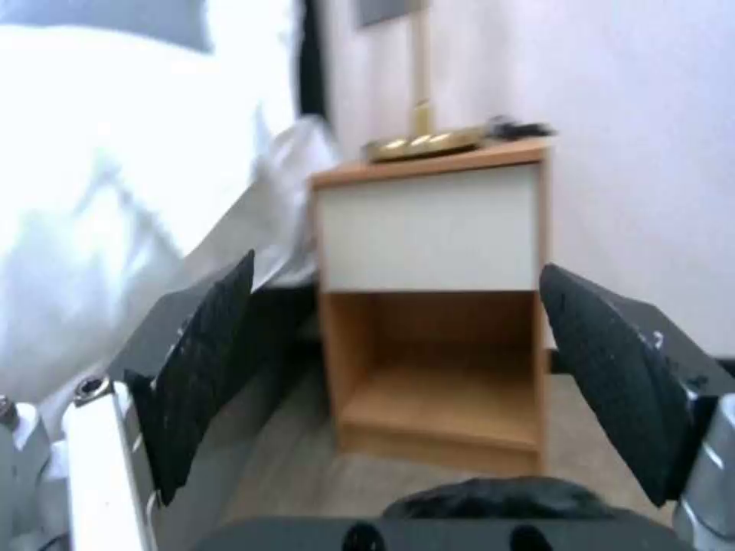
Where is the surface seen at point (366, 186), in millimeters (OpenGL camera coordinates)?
(-1, 106, -612)

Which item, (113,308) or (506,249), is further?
(506,249)

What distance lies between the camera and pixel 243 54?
2.207 feet

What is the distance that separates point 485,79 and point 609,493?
2.086 feet

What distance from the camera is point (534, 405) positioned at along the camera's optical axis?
69.6 cm

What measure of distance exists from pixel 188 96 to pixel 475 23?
0.63 metres

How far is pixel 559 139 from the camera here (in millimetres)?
783

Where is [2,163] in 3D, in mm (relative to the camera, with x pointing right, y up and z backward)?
(-286, 64, -289)

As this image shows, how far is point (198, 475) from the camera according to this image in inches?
23.74

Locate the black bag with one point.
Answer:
(498, 496)

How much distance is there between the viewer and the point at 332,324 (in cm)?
72.9

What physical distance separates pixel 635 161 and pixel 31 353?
95.5 cm

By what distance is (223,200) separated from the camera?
40.6 centimetres

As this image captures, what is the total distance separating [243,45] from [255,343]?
1.337 ft

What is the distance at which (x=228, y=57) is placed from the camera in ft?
2.13

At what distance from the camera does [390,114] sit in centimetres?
88.8

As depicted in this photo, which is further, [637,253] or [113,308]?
[637,253]

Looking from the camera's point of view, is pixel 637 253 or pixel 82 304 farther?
pixel 637 253
